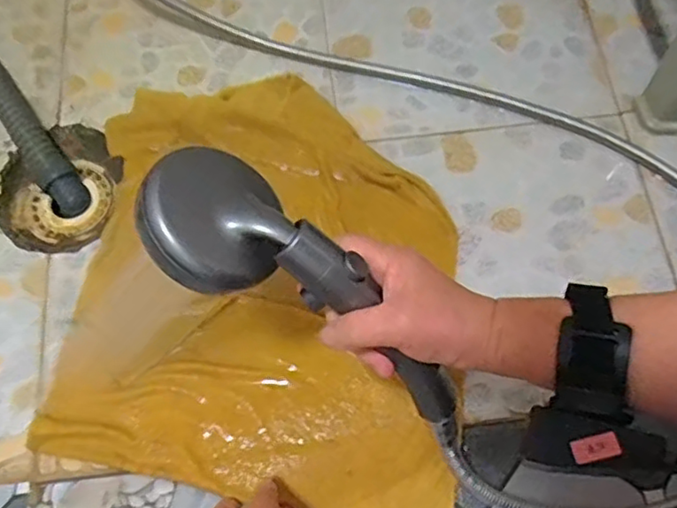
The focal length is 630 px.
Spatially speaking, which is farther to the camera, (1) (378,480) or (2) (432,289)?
(1) (378,480)

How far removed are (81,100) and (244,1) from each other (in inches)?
8.52

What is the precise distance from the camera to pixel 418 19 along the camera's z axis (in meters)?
0.711

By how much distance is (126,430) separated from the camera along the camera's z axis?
0.554 meters

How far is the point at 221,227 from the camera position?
1.150ft

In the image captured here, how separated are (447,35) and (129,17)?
1.199 ft

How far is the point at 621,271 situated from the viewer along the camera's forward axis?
590 mm

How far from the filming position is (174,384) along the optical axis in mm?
570

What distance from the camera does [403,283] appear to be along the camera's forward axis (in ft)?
1.167

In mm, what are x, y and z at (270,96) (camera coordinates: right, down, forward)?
(-73, -169, 672)

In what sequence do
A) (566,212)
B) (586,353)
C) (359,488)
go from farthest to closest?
(566,212), (359,488), (586,353)

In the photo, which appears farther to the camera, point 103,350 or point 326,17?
point 326,17

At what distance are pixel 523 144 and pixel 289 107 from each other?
9.81 inches

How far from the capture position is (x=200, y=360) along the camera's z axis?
57.3 centimetres

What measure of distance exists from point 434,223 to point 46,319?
1.266 feet

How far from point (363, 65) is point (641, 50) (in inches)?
12.03

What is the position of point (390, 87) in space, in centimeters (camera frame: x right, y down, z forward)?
(5.7, -18.2, 68.2)

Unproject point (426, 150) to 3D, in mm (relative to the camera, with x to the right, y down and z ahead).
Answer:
(92, -108, 651)

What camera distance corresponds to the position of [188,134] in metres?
0.653

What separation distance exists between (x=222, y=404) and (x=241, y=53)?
0.385 m

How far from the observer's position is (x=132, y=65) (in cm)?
70.2

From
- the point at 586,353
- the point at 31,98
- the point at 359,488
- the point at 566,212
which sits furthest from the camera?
the point at 31,98

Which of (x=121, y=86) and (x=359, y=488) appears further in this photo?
(x=121, y=86)
